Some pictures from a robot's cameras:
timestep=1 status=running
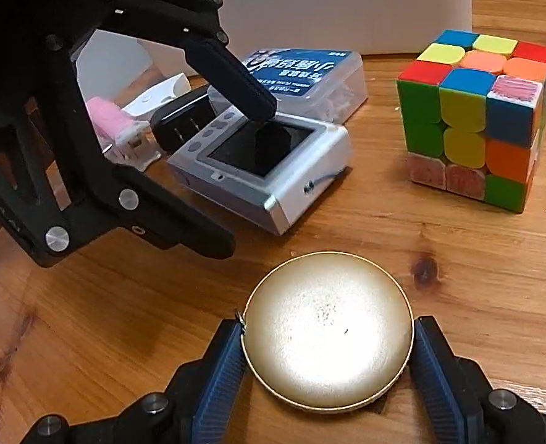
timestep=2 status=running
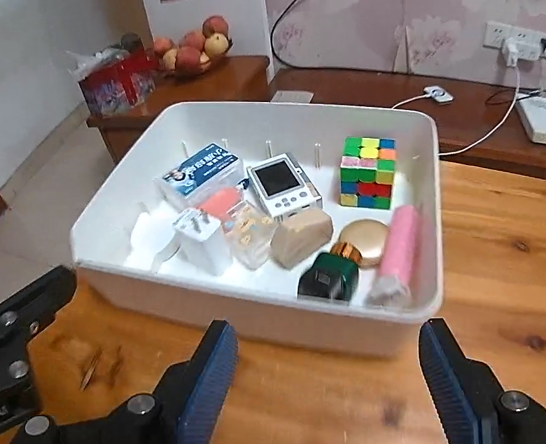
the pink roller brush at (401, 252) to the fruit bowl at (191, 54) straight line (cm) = 92.5
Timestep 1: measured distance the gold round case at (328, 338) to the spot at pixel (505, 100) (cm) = 9.1
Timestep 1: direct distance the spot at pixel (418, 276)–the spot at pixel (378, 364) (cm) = 4.7
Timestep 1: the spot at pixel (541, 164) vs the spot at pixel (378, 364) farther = spot at pixel (541, 164)
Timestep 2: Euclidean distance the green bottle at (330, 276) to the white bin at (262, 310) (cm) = 6.5
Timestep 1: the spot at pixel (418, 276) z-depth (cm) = 13.0
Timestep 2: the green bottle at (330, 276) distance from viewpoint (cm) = 28.8
